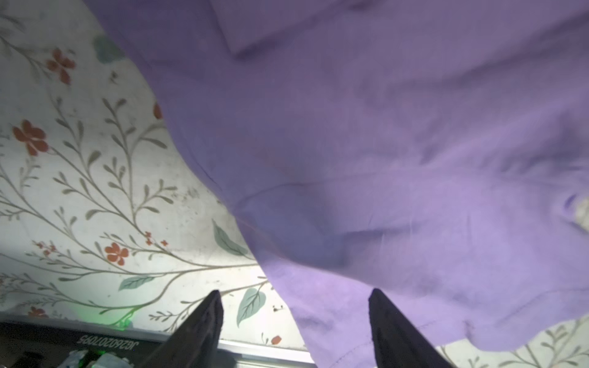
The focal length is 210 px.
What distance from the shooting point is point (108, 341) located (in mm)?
157

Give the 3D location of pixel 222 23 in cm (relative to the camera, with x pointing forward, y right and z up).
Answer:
(9.6, -3.4, 7.0)

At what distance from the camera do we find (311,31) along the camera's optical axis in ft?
0.31

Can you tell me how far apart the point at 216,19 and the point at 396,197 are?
119mm

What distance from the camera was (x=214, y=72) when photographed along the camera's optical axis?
10.2 centimetres

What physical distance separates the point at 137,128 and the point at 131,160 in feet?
0.06

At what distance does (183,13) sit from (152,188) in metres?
0.09

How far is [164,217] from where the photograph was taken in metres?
0.13

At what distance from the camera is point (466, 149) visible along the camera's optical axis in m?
0.10

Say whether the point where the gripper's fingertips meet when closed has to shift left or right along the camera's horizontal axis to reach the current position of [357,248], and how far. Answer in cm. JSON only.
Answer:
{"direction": "right", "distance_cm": 3.7}

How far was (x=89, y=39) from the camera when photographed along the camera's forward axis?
102mm

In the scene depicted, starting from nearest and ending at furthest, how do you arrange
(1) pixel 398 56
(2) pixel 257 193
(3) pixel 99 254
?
(1) pixel 398 56 → (2) pixel 257 193 → (3) pixel 99 254

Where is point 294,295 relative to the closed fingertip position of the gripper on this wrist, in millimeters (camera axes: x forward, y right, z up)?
(39, 1, -16)

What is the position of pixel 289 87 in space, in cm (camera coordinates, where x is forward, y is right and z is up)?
(10.1, -0.2, 4.4)

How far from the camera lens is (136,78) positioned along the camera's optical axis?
0.346ft

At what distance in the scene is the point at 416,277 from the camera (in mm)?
117

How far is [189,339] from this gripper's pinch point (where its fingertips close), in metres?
0.04

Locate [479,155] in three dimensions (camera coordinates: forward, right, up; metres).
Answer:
(0.097, 0.087, 0.013)

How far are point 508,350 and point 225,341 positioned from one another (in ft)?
0.61

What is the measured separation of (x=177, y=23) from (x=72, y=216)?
0.13 metres

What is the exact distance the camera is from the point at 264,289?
0.14 meters

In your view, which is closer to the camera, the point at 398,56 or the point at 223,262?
the point at 398,56

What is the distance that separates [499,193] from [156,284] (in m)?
0.20

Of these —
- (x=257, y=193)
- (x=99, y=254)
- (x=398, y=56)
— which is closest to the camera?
(x=398, y=56)

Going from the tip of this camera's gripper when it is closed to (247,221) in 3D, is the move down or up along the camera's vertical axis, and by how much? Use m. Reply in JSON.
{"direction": "up", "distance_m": 0.030}

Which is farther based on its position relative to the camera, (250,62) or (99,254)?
(99,254)

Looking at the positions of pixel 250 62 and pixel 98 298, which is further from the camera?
pixel 98 298
